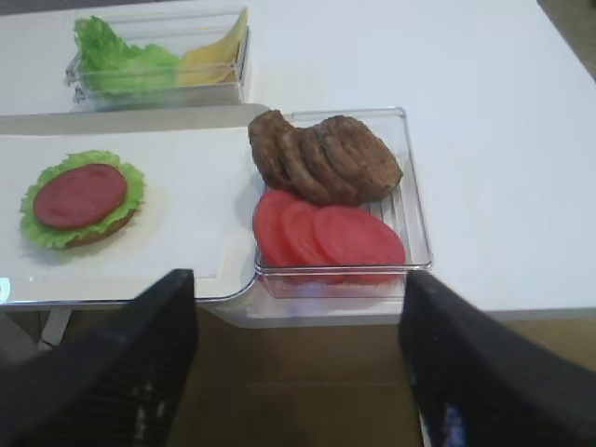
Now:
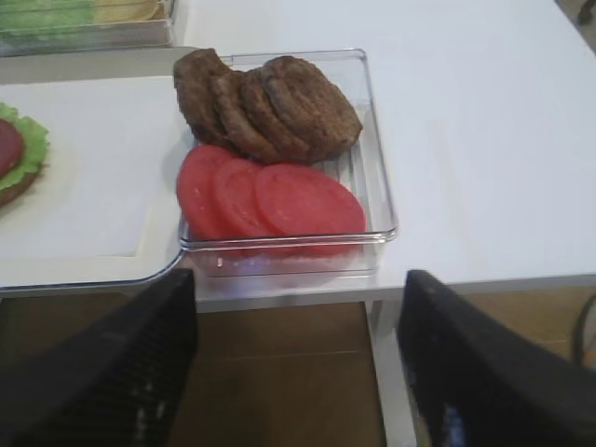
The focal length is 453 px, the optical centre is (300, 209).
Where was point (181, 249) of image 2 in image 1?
[256, 273]
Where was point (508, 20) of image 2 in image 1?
[535, 75]
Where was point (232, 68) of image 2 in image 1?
[293, 125]
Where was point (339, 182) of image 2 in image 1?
[383, 221]
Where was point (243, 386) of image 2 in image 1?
[284, 408]
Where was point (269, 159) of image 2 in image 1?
[324, 201]
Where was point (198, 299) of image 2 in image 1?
[265, 315]
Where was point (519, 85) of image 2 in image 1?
[543, 136]
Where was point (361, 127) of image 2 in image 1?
[402, 174]
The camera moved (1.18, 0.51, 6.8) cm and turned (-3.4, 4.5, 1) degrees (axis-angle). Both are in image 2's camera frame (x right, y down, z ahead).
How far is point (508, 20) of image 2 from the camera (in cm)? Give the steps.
Same point in image 1: (535, 75)
Lens distortion: small
Without the rotation = (535, 75) rotated by (3.4, -4.5, -1) degrees = (493, 47)
Disparity in y = 47 − 20 = 27 px
Pixels from centre = 47 − 209 = -162 px
Depth = (focal length × move down − pixels from centre × move ahead) ÷ disparity = (453 × 0.51 − (-162) × 6.8) ÷ 27 = (231.03 − (-1101.6)) ÷ 27 = 1332.63 ÷ 27 = 49.4 cm
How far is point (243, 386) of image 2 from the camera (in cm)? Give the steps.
Same point in image 1: (284, 408)
Lens distortion: small
Without the rotation = (284, 408) rotated by (3.4, -4.5, -1) degrees = (252, 378)
Disparity in x = 252 − 243 = 9 px, too small to triangulate
Depth by eye ≈ 104.3 cm
